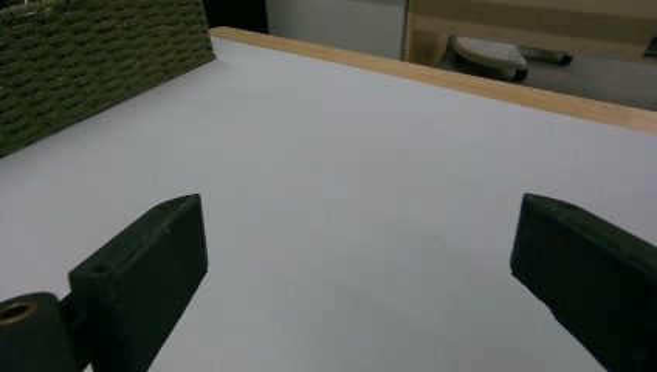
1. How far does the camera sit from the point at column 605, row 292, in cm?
Roughly 6.7 cm.
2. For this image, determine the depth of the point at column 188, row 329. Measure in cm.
19.8 cm or so.
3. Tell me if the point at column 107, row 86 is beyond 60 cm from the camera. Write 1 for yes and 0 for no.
0
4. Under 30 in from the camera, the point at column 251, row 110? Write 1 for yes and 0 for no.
1
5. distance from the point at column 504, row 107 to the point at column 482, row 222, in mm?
Somewhere around 178 mm.
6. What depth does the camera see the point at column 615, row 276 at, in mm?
Close to 65 mm.
